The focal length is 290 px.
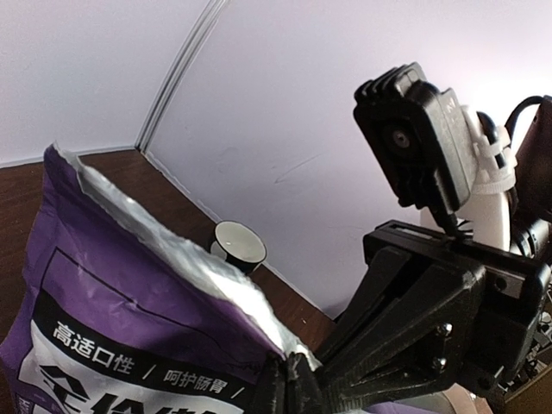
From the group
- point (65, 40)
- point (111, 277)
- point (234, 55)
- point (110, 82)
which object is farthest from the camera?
point (234, 55)

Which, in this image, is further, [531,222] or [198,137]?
[198,137]

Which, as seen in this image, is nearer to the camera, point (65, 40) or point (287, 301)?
point (65, 40)

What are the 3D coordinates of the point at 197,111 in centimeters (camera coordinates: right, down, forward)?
(-21.8, -26.2, 67.8)

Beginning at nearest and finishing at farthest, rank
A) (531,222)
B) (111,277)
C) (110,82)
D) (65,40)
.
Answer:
(111,277)
(531,222)
(65,40)
(110,82)

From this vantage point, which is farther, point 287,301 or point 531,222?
point 287,301

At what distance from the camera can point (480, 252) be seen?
10.9 centimetres

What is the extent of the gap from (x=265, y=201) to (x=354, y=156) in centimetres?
23.0

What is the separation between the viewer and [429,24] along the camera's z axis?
45.7 cm

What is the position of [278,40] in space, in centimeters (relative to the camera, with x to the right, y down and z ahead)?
(-1.2, -39.2, 57.1)

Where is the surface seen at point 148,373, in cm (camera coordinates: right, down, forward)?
(-5.2, 6.0, 9.2)

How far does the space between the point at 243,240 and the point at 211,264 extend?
1.637 feet

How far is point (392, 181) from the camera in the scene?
0.12 meters

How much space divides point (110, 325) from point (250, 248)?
487 millimetres

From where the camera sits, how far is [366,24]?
50.1 cm

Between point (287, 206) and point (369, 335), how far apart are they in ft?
1.86

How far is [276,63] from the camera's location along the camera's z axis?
1.925 feet

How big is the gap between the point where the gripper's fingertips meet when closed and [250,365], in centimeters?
1.8

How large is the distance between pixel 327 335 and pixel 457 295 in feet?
1.73

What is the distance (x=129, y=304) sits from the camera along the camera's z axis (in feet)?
0.28

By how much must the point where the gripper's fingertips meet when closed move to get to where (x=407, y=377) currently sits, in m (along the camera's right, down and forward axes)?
(0.054, 0.019, 0.015)

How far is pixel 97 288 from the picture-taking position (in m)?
0.08

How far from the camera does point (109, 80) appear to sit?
19.93 inches

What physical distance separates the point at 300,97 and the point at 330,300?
478 millimetres

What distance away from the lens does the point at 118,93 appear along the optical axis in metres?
0.55

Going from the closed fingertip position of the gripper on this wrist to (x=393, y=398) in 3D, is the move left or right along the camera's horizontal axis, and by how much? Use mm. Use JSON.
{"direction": "right", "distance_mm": 46}

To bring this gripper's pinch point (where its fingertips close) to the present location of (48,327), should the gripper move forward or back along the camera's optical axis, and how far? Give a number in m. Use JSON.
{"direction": "back", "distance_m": 0.018}
